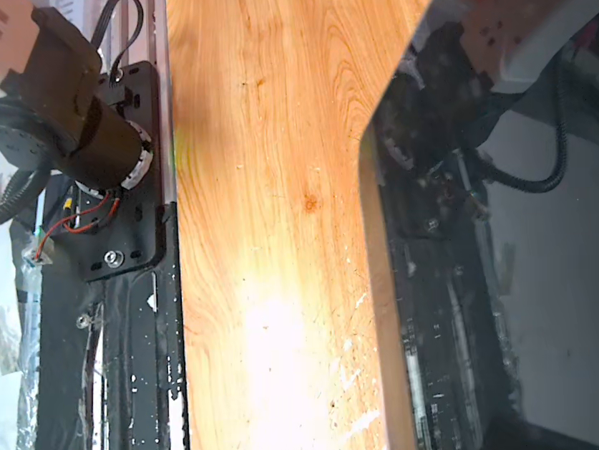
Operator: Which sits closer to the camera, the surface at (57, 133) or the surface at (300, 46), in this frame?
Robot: the surface at (57, 133)
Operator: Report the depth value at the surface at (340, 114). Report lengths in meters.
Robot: 0.429 m
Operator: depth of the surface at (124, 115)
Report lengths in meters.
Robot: 0.503 m
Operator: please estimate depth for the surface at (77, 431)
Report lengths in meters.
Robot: 0.414 m
